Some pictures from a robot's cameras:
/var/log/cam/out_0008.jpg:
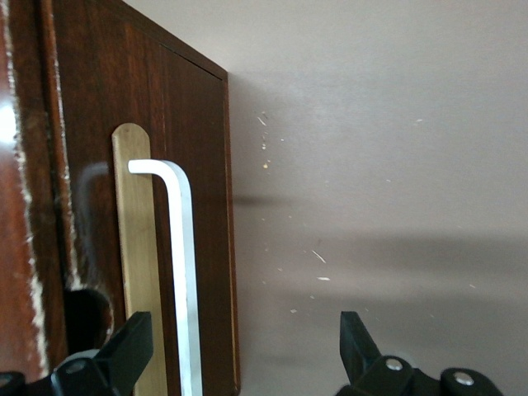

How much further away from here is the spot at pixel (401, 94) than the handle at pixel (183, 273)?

0.098 m

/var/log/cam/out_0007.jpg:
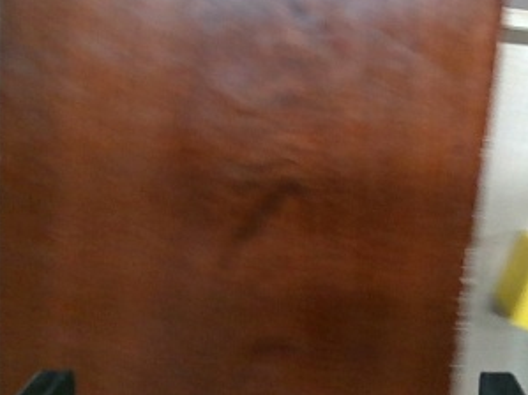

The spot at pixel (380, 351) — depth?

0.375 m

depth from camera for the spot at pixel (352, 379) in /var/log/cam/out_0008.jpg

0.126 m

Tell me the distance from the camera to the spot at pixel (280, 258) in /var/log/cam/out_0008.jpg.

0.323 m

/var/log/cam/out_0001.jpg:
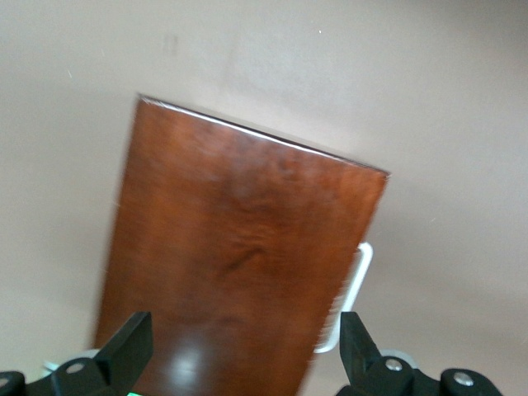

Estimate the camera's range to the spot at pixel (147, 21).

0.476 m

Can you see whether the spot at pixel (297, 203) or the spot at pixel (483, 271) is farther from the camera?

the spot at pixel (483, 271)

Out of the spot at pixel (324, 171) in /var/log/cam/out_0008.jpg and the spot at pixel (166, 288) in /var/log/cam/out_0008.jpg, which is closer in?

the spot at pixel (166, 288) in /var/log/cam/out_0008.jpg

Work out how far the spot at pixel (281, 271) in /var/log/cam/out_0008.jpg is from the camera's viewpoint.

0.325 m

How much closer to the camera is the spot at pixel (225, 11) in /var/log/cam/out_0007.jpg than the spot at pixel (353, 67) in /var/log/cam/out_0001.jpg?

0.147 m

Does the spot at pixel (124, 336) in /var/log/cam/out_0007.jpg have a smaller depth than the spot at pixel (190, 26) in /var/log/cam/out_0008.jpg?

no

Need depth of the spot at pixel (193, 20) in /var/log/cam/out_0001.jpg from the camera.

0.474 m

